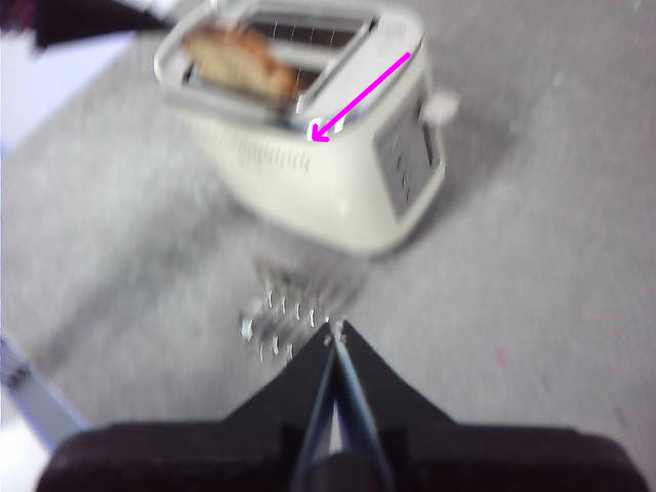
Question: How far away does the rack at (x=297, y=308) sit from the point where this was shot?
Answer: Maybe 47.1cm.

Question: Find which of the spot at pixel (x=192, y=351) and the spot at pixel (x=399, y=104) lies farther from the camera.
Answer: The spot at pixel (x=192, y=351), it's more distant.

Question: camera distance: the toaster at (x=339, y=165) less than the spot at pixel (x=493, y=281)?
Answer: Yes

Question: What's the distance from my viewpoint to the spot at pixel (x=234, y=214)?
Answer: Approximately 58.1cm.

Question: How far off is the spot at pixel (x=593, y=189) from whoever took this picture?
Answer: 44.3cm from the camera.

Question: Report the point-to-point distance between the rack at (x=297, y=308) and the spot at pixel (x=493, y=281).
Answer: I get 19.1cm.

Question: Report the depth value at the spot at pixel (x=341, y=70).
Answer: I'd estimate 36.3cm.

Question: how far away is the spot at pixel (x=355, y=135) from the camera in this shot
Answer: About 34.4cm from the camera.

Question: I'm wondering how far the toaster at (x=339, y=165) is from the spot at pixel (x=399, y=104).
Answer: I'd say 6.7cm.

